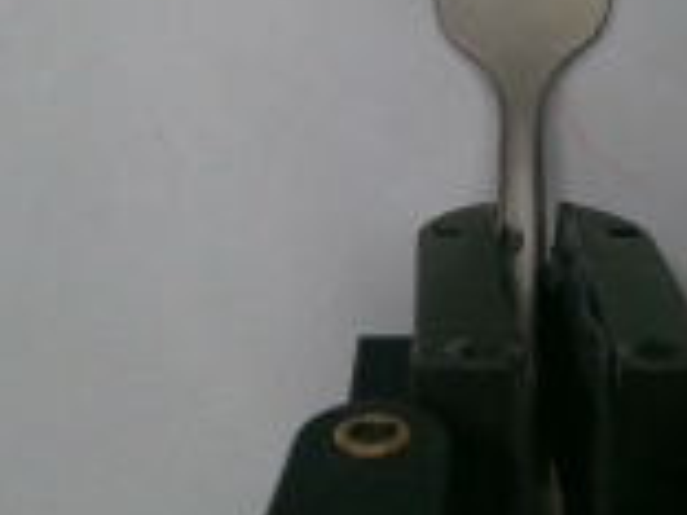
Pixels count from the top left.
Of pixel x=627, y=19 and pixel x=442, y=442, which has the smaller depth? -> pixel x=442, y=442
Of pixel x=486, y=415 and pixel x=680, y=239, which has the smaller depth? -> pixel x=486, y=415
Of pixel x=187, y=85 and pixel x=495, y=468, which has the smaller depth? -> pixel x=495, y=468
